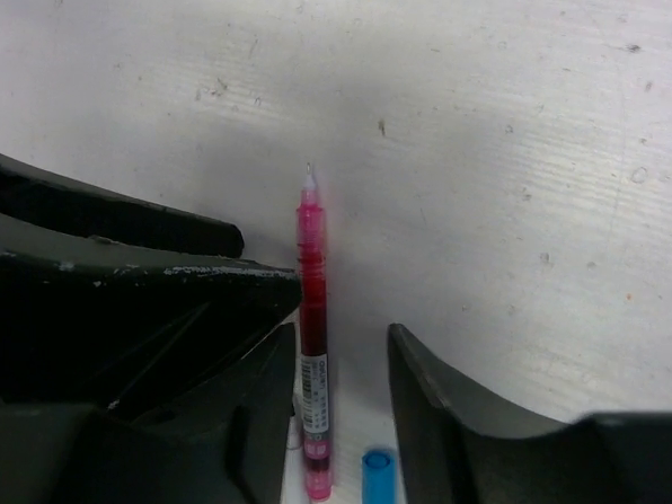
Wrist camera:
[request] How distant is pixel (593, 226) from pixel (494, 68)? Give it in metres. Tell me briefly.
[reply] The 3D distance between pixel (494, 68) and pixel (593, 226) comes to 0.055 metres.
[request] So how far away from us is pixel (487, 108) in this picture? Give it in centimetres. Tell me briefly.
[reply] Pixel (487, 108) has a depth from the camera of 13.2 centimetres.
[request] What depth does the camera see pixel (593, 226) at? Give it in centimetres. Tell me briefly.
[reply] Pixel (593, 226) appears at a camera distance of 12.9 centimetres.
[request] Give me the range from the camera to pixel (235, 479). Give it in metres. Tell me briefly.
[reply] Measured from the camera, pixel (235, 479) is 0.068 metres away.
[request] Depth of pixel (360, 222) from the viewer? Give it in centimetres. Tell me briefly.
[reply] Pixel (360, 222) lies at roughly 14.8 centimetres from the camera.
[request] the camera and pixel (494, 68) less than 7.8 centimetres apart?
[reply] No.
